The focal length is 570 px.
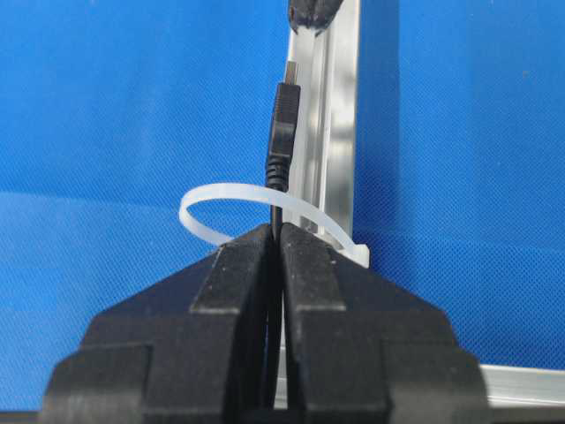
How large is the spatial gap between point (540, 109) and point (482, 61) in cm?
3.6

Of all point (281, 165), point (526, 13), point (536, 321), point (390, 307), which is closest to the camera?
point (390, 307)

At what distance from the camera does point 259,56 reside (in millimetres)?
278

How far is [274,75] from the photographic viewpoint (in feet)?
0.898

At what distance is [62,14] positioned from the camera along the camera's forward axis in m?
0.293

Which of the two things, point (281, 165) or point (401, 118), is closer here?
point (281, 165)

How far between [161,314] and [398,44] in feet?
0.777

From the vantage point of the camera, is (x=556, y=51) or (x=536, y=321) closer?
(x=536, y=321)

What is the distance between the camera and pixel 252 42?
0.282 metres

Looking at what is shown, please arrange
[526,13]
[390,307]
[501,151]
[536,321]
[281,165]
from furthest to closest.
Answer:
[526,13]
[501,151]
[536,321]
[281,165]
[390,307]

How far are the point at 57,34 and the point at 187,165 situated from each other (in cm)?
10.3

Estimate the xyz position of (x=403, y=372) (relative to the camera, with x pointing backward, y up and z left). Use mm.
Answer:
(-68, -18, -15)

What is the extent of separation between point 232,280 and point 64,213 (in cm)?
16.9

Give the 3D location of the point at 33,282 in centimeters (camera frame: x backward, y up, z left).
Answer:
(-23.3, -2.5, 9.9)

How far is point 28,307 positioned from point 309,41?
0.518ft

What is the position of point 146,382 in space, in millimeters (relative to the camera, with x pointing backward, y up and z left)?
(-67, -19, 15)

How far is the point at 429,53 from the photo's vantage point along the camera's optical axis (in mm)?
280

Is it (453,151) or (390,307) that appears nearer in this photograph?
(390,307)

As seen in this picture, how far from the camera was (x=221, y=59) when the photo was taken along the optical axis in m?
0.278

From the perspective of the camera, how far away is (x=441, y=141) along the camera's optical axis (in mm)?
259

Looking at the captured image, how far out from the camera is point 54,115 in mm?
267

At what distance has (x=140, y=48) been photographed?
282 millimetres
